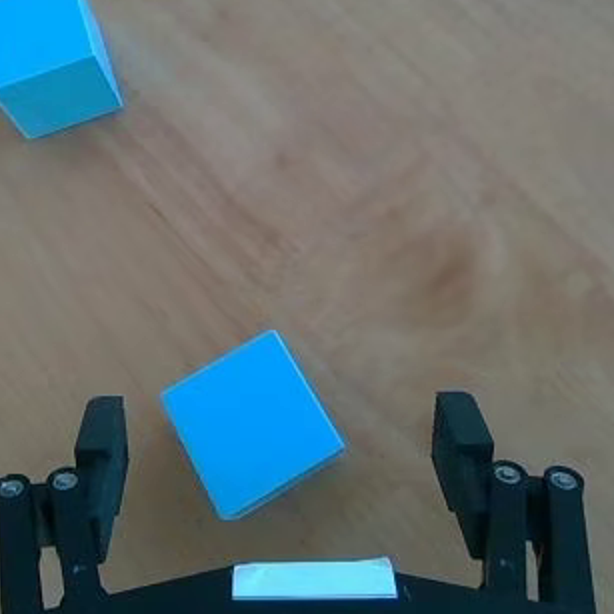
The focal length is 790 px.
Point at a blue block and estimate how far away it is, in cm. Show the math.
Location: (255, 431)
Opposite edges: (212, 362), (287, 487)
Span in pixels = √((287 - 212)² + (487 - 362)²) = 146 px
True span ≈ 3.1 cm
Distance = focal length · true span / span in pixels = 790 · 3.1 / 146 = 16.8 cm
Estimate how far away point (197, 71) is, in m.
0.235
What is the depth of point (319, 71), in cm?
23.0
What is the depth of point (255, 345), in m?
0.175
